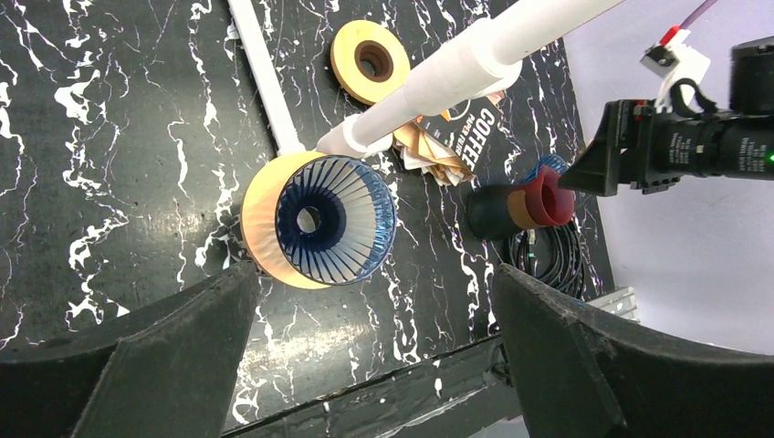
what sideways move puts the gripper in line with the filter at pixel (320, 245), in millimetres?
48 mm left, more or less.

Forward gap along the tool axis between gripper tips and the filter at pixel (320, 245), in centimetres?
Roughly 12 cm ahead of the tips.

